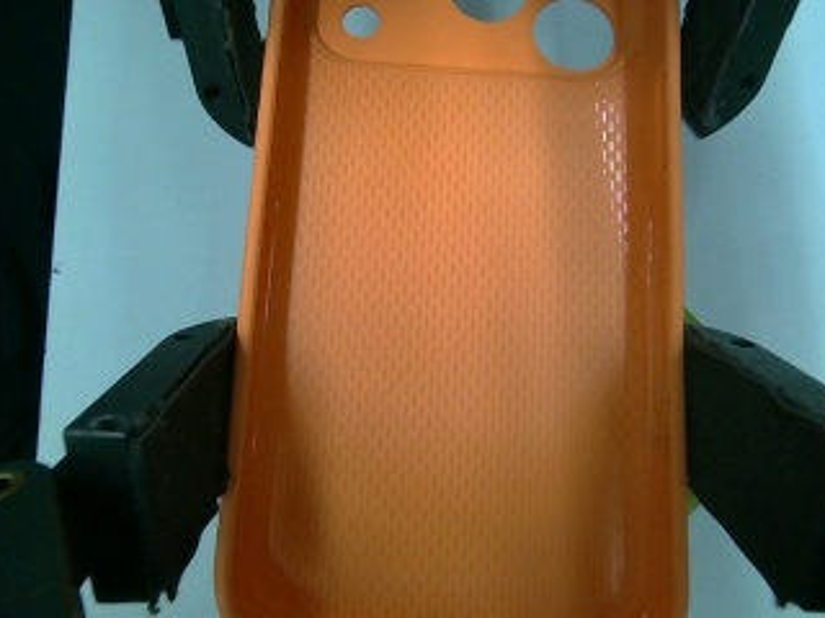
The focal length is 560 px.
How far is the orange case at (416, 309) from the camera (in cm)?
8.5
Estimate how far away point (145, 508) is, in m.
0.059
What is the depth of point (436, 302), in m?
0.091
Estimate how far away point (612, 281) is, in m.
0.092
